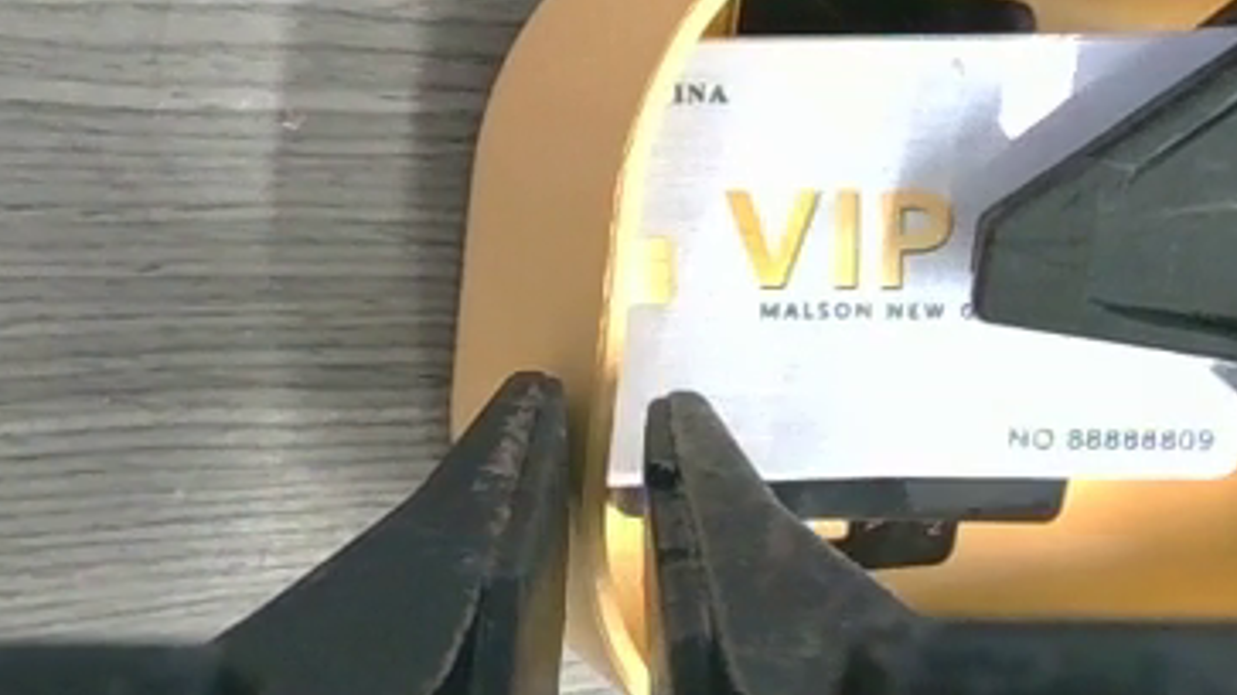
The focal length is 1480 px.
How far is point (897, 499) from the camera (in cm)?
19.2
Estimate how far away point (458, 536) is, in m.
0.10
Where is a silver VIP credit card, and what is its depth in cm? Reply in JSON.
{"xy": [840, 148], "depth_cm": 17.1}
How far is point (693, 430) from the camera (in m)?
0.13
